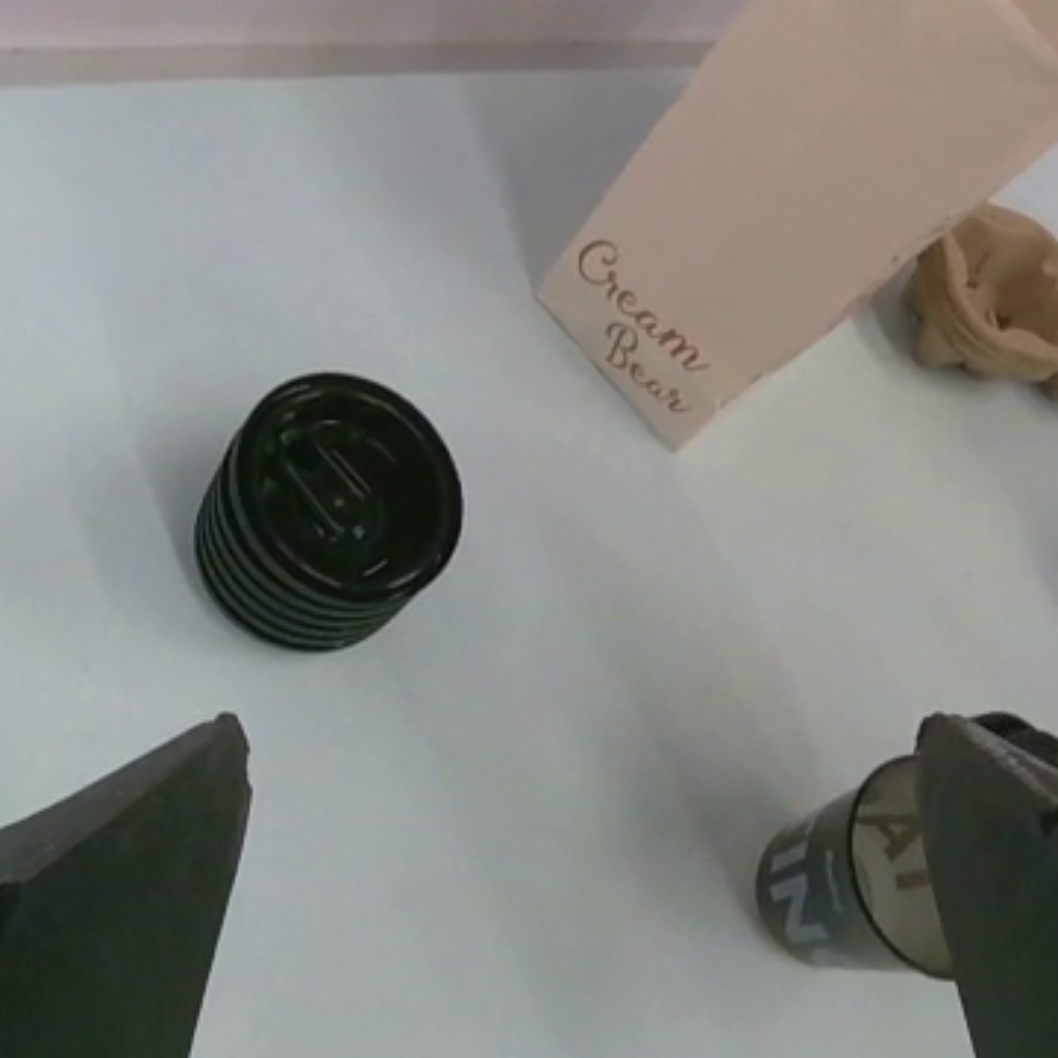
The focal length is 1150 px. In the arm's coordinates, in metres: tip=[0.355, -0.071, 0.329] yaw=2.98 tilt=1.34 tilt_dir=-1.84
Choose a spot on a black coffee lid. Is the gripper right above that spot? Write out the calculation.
Black coffee lid: pixel (327, 524)
Spot straight below the gripper: (237, 993)
Error right in the image: about 0.005 m
Error up in the image: about 0.161 m
Image right, in the arm's axes = (cos(yaw), sin(yaw)) = (cos(2.98), sin(2.98)) = (-0.987, 0.161)
Image up, in the arm's axes = (-sin(yaw), cos(yaw)) = (-0.161, -0.987)
Move = error right * image right + error up * image up = 0.005 * (-0.987, 0.161) + 0.161 * (-0.161, -0.987) = (-0.031, -0.158) m
Goal = tip + move = (0.355, -0.071) + (-0.031, -0.158) = (0.324, -0.229) m
Length of the move = sqrt((-0.031)^2 + (-0.158)^2) = 0.161 m
Lined up (within 0.02 m)? 0.161 >= 0.02, so no
